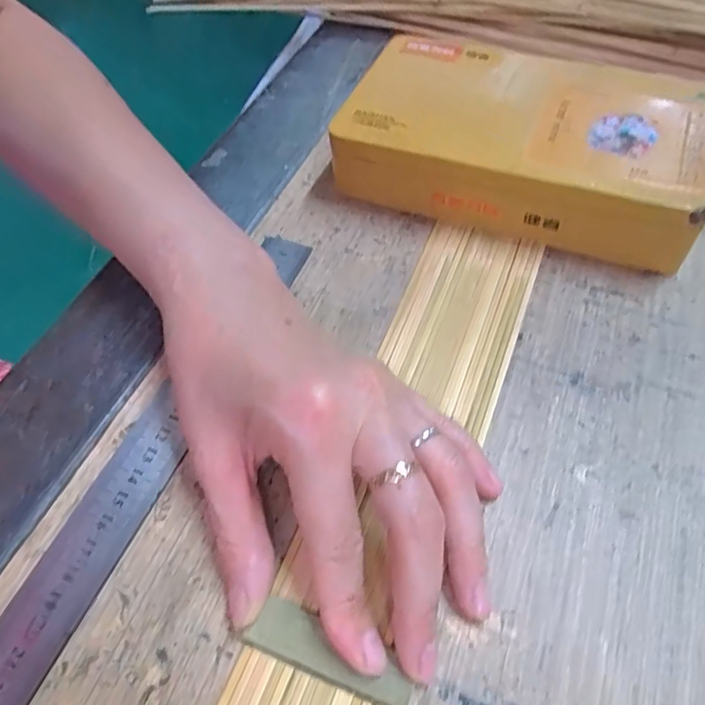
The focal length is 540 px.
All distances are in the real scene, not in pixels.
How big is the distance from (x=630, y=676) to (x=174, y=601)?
153 millimetres

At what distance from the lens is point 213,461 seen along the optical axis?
18.4 cm

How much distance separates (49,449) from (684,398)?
26.3 centimetres

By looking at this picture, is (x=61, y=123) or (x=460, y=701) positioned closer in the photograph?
(x=460, y=701)

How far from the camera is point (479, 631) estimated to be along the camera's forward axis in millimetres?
174

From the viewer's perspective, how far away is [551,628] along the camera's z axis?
17.3 centimetres

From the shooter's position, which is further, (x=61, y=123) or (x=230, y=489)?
(x=61, y=123)

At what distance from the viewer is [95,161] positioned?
247 mm

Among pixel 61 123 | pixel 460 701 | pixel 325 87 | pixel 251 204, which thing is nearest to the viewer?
pixel 460 701

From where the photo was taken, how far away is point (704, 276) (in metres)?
0.251

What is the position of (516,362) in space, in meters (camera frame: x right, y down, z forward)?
(0.072, 0.005, 0.234)

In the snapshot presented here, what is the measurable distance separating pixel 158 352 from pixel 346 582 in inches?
5.61

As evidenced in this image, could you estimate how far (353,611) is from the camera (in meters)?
0.165

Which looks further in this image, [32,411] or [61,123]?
[61,123]

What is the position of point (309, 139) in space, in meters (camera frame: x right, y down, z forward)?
(-0.026, -0.129, 0.335)

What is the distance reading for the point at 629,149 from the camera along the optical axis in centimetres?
25.1

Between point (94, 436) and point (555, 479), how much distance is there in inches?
7.40

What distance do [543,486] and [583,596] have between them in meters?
0.040

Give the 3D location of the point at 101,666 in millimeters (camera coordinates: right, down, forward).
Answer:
(-84, 105, 178)

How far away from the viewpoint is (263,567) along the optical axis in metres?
0.176

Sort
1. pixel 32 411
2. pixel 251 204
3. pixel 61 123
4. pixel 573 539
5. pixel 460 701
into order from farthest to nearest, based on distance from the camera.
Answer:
pixel 251 204 > pixel 61 123 > pixel 32 411 > pixel 573 539 > pixel 460 701

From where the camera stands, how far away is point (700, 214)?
229 millimetres

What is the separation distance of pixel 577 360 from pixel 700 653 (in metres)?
0.115
